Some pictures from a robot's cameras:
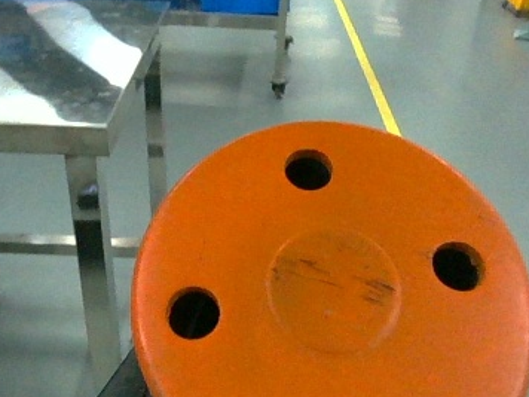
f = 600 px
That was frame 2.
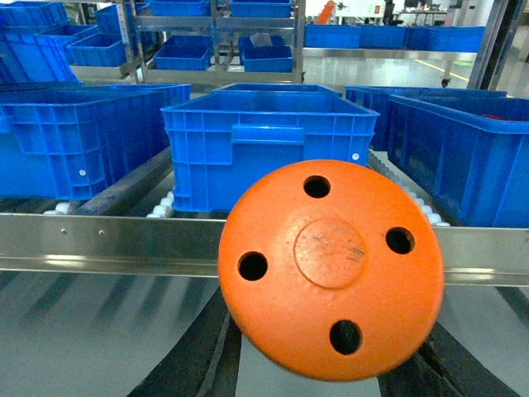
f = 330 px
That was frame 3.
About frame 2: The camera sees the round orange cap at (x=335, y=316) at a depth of 6.5cm.
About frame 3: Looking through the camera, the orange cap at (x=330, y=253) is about 6.5cm away.
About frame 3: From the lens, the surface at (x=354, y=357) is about 6.5cm away.
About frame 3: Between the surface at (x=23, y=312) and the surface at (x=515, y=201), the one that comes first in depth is the surface at (x=515, y=201).
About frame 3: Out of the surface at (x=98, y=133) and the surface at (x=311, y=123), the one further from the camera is the surface at (x=98, y=133).
